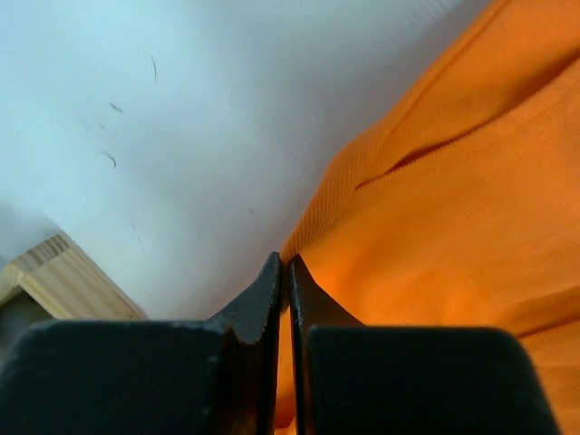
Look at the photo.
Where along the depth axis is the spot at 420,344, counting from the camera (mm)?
~33 mm
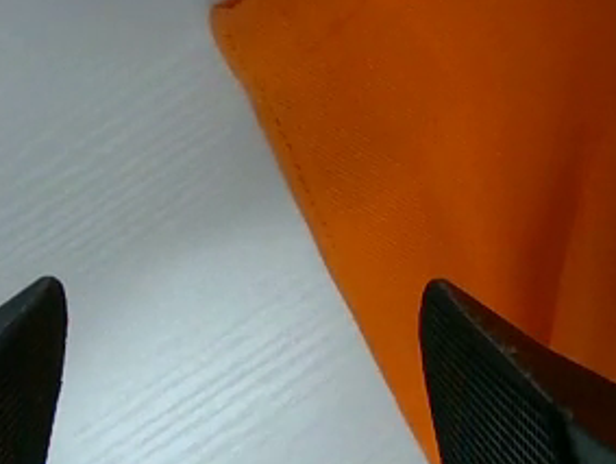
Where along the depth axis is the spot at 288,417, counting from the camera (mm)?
~255 mm
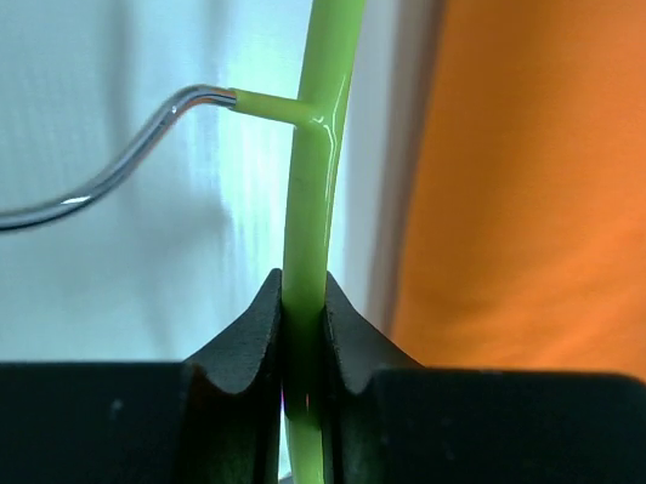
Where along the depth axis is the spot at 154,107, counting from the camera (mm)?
~148 mm
